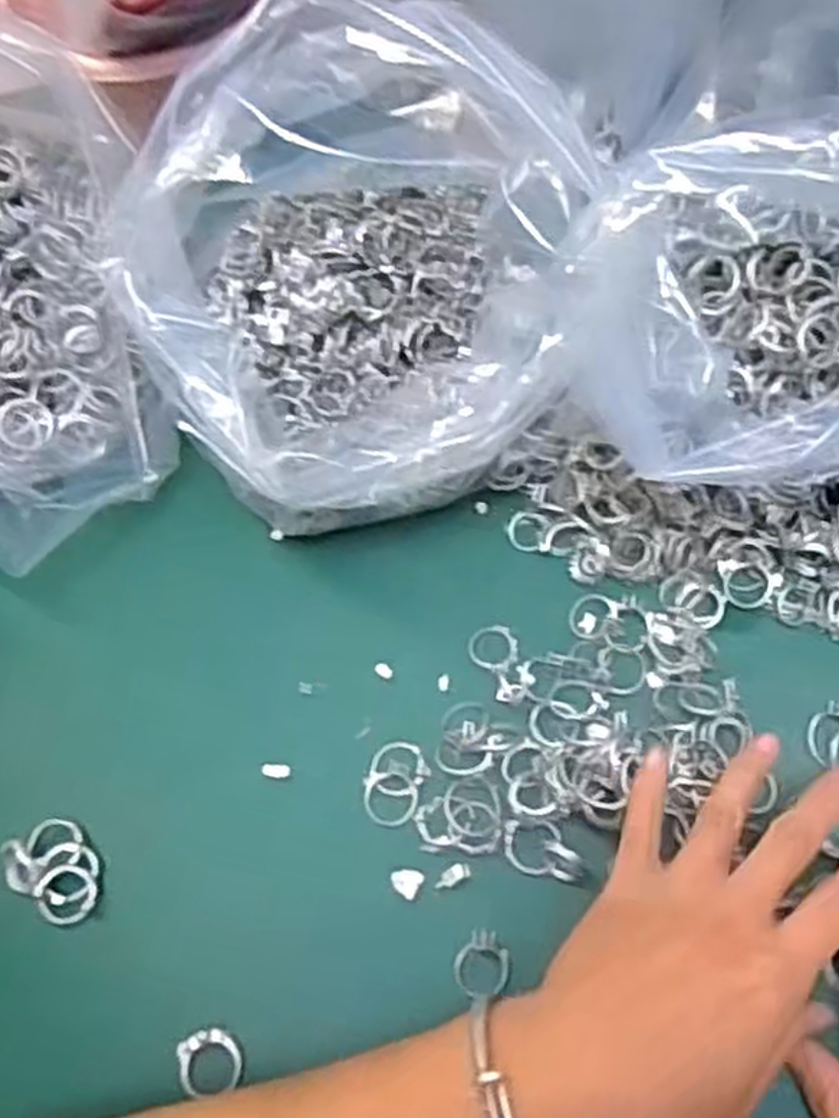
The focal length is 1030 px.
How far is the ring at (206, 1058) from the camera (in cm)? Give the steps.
Opposite edges: (209, 1026), (209, 1095)
Physical size ≈ 2.4 cm
Apparent size = 1095 - 1026 = 69 px
Depth = focal length × physical size / apparent size = 1030 × 2.4 / 69 = 35.8 cm
